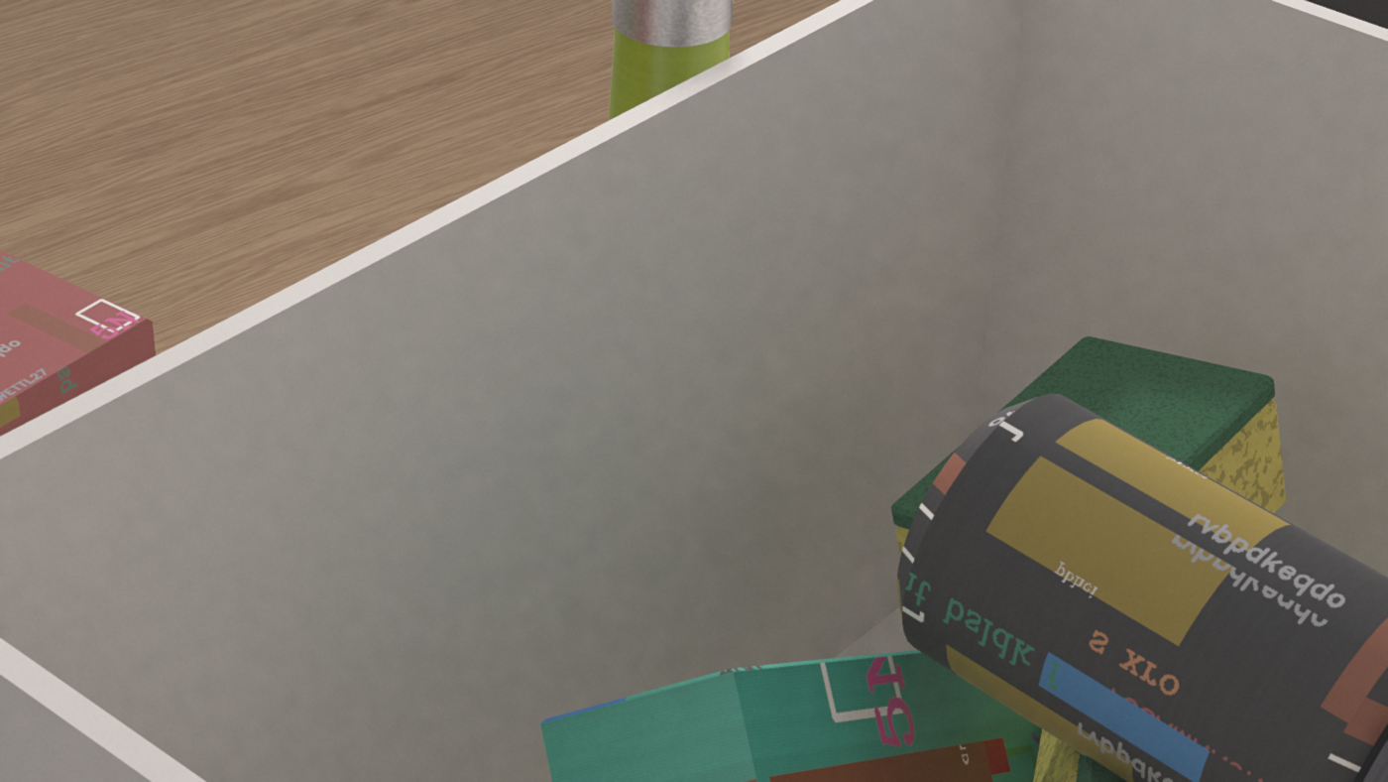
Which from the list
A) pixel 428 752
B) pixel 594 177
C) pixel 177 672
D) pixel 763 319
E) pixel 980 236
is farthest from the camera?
pixel 980 236

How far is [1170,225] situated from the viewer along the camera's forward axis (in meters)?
0.712

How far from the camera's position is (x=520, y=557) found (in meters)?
0.629

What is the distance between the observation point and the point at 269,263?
2743 mm

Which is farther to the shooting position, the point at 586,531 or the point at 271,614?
the point at 586,531

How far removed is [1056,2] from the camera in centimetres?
70.6

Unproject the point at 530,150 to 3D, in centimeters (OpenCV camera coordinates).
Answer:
(-18.4, -27.1, 295.9)

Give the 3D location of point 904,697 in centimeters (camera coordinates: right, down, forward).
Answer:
(4.4, 6.4, 55.1)

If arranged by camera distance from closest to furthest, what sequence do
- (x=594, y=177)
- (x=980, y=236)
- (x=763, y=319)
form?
(x=594, y=177) < (x=763, y=319) < (x=980, y=236)

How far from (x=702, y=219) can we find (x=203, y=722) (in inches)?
6.74

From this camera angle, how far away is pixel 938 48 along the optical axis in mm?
688

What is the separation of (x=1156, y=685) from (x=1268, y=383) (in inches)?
7.11

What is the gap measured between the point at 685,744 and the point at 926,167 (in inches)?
9.78

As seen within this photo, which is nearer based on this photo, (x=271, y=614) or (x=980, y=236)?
(x=271, y=614)

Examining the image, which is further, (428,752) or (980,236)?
(980,236)

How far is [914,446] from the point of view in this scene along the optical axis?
76.7 cm

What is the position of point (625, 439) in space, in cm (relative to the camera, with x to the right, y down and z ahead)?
(-1.7, 1.2, 64.5)

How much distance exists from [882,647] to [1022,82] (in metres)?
0.176

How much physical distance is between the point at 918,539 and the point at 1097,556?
0.124 feet

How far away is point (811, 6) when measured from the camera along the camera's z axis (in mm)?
3285

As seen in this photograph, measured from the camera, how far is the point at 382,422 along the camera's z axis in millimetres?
567

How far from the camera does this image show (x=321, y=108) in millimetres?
3025

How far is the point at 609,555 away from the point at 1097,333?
171 mm
